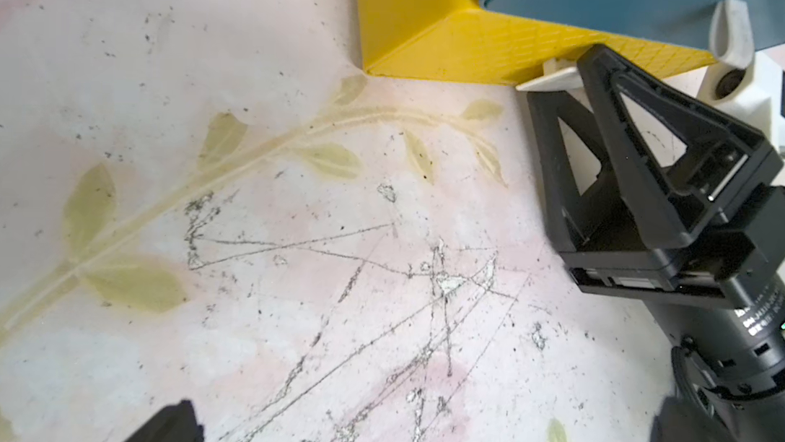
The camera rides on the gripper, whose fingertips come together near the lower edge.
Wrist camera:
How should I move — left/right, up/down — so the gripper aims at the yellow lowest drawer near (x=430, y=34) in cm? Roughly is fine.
right by 0cm, up by 5cm

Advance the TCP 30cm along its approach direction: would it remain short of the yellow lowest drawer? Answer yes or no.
no

